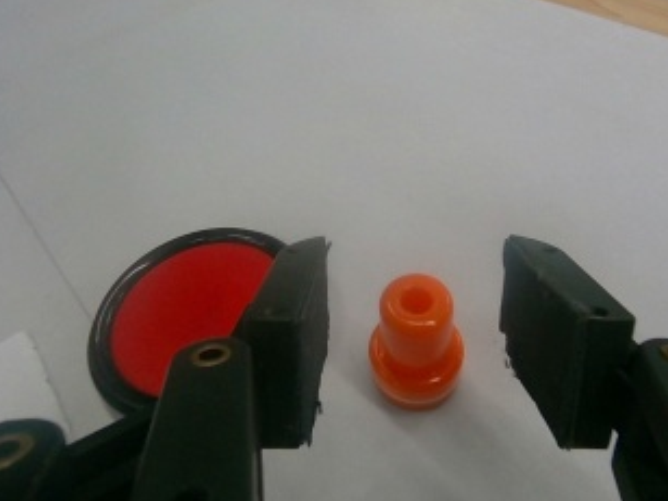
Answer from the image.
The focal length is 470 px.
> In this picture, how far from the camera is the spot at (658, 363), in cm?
About 6 cm
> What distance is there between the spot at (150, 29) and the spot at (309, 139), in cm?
About 17 cm
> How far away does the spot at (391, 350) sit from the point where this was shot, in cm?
About 12 cm
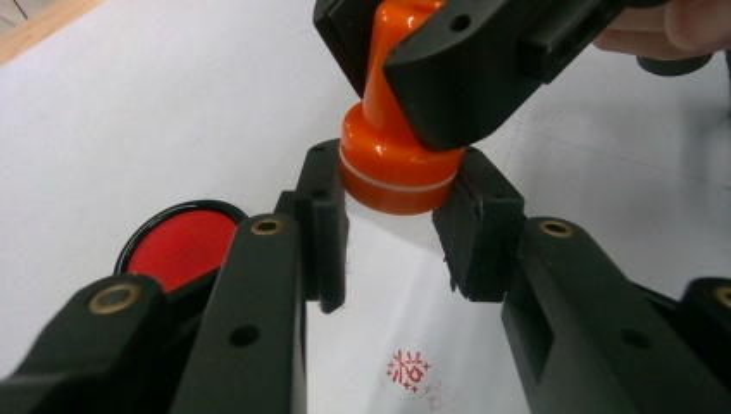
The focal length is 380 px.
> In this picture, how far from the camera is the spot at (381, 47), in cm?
About 7 cm
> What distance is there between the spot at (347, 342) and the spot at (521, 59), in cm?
About 13 cm
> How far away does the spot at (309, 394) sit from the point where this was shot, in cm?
About 15 cm
